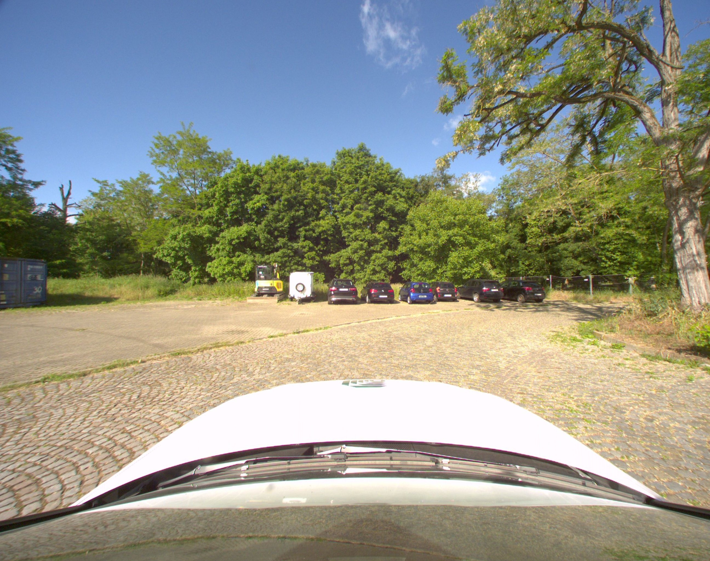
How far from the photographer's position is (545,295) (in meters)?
18.9

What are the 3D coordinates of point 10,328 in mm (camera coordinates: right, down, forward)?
(-10824, 1528, 8233)

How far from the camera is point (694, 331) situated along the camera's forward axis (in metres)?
4.74

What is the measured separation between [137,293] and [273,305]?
10.6m

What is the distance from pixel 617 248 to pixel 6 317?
1388 inches

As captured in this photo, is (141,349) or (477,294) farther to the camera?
(477,294)

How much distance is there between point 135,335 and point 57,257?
102 ft

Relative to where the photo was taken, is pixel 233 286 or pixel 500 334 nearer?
pixel 500 334

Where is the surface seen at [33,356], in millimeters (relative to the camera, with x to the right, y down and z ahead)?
(-6835, 1605, 5564)

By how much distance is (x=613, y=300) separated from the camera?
19275 millimetres

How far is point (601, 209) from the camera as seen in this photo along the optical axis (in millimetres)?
17015

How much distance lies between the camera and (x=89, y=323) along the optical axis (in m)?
9.25

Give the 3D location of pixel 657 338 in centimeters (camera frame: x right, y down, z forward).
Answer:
(660, 131, 590)

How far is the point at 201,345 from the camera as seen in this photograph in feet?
20.4

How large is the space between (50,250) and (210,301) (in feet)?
68.8

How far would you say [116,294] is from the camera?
1817 cm

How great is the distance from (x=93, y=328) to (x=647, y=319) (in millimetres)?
16259

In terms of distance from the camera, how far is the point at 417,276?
1189 inches

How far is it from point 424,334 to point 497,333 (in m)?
2.24

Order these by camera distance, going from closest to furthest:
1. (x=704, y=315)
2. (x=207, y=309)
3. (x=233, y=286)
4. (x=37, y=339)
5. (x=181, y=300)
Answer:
(x=704, y=315) < (x=37, y=339) < (x=207, y=309) < (x=181, y=300) < (x=233, y=286)

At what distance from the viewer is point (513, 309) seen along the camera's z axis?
14.8m

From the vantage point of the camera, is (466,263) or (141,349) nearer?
(141,349)

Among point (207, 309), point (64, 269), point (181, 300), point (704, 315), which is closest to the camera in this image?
point (704, 315)
